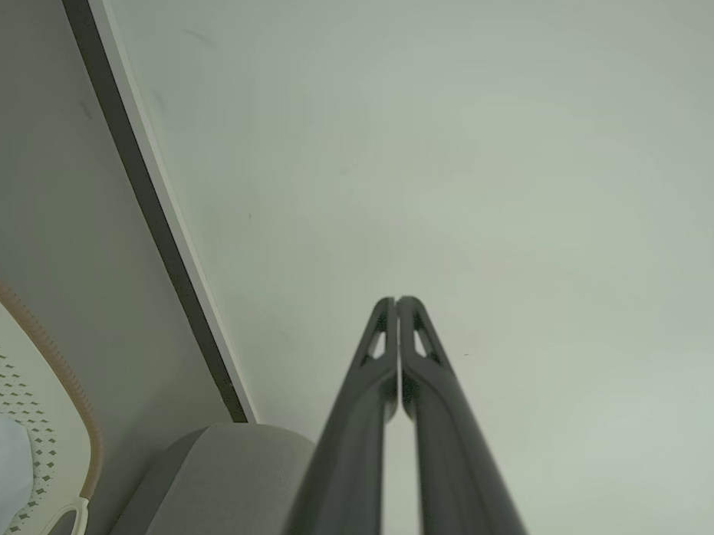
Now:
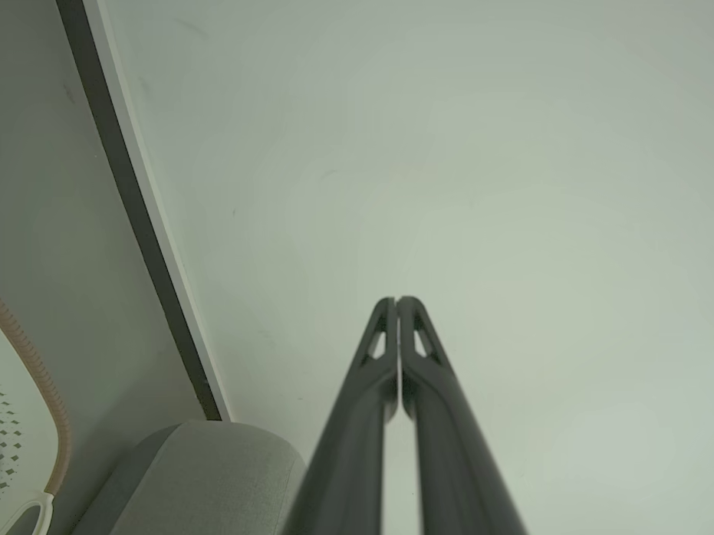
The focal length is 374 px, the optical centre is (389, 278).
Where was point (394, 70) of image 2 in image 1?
[402, 63]
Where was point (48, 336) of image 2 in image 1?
[77, 346]
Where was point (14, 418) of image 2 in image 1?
[48, 426]
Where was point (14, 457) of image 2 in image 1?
[50, 463]
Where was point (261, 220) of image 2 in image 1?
[277, 222]
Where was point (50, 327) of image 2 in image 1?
[78, 337]
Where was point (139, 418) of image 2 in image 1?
[168, 422]
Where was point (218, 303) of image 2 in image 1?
[239, 306]
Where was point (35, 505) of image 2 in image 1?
[71, 510]
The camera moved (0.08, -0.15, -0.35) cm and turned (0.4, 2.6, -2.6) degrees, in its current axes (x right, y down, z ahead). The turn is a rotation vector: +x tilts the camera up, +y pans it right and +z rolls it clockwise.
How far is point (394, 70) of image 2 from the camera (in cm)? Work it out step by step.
Match in image 1: (402, 63)
Lens distortion: small
With the camera's turn undone = (402, 63) rotated by (-0.4, -2.6, 2.6) degrees = (395, 67)
Shift in y = 67 - 70 = -3 px, too small to triangulate
Estimated depth ≈ 52.9 cm
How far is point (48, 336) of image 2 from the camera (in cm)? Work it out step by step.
Match in image 1: (77, 346)
Lens distortion: too large to triangulate
Estimated depth ≈ 51.2 cm
